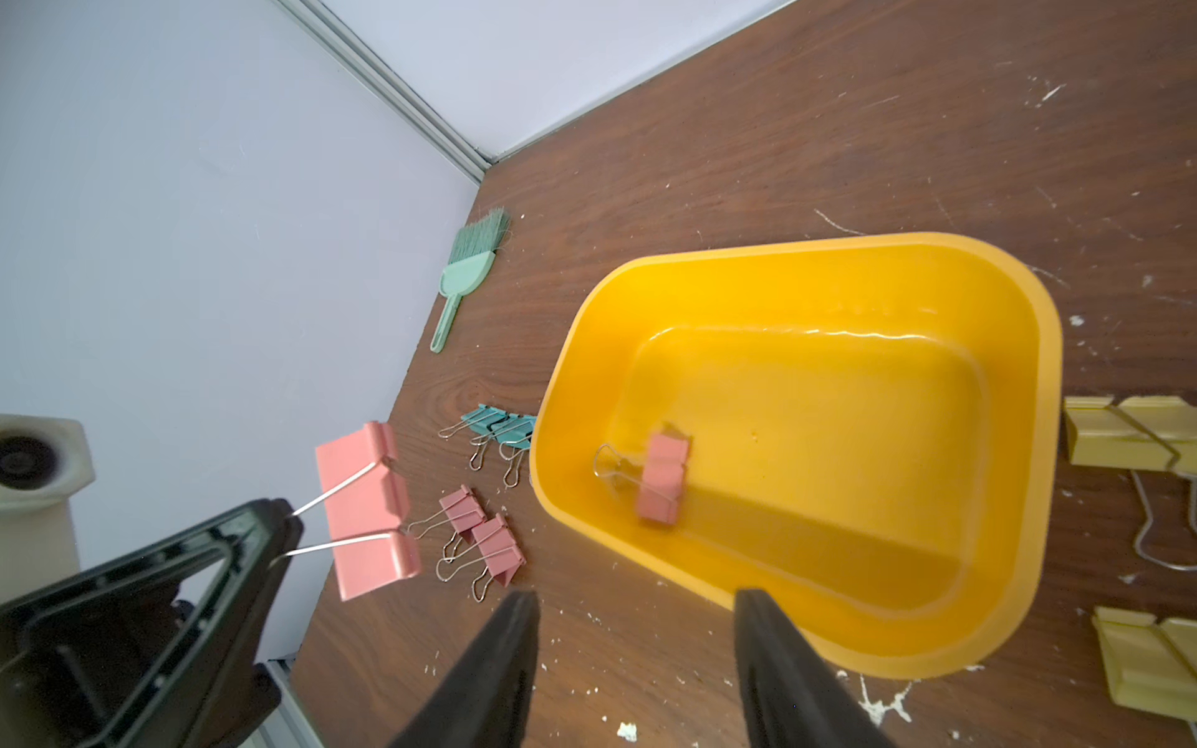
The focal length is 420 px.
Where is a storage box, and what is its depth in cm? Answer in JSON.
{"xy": [1037, 401], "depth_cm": 14.0}
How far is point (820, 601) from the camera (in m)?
0.202
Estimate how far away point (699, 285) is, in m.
0.272
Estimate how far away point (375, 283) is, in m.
0.616
